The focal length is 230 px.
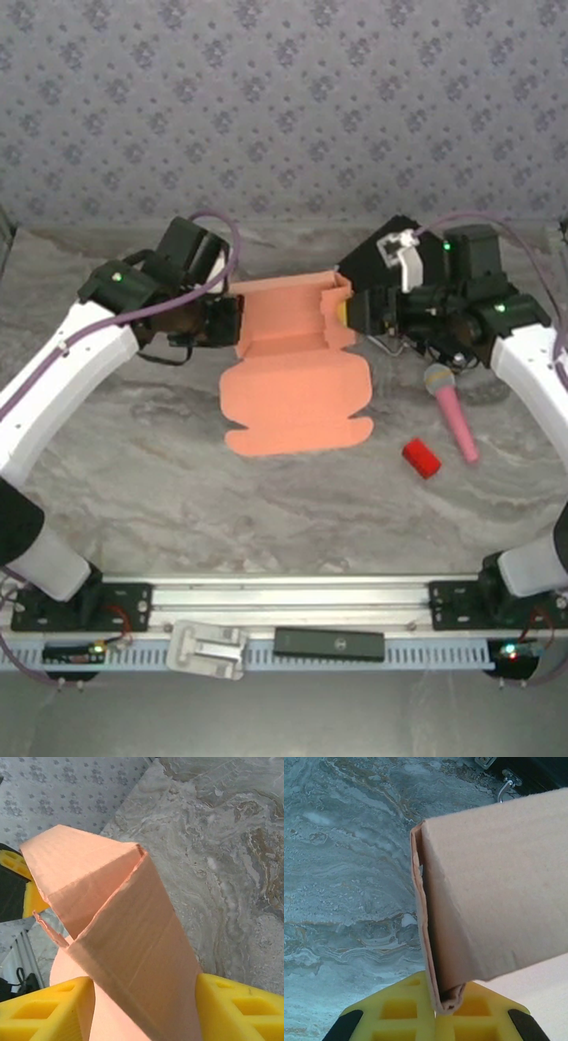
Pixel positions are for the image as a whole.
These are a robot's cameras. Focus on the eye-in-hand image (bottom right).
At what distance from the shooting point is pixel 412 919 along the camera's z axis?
1.068 ft

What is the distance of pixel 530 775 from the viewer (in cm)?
32.5

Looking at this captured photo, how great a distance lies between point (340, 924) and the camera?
303 millimetres

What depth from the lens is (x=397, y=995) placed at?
7.2 centimetres

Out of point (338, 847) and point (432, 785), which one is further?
point (432, 785)

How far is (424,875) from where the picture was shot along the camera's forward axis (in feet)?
0.19

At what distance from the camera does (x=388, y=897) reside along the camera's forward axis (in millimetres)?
319

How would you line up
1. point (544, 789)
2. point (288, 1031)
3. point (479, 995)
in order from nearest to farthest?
point (479, 995) < point (288, 1031) < point (544, 789)

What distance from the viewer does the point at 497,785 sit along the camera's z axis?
36.8cm

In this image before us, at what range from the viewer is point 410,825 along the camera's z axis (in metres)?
0.33

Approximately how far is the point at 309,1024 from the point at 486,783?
1.381ft

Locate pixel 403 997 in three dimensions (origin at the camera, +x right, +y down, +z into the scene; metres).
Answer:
(-0.007, 0.030, 0.071)

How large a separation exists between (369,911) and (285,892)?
0.10 metres

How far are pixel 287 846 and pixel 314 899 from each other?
75 millimetres

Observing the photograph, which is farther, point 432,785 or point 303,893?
point 432,785

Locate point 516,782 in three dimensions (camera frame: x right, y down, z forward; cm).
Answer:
(13.6, -17.4, 34.1)

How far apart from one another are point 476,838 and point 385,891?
0.898 ft
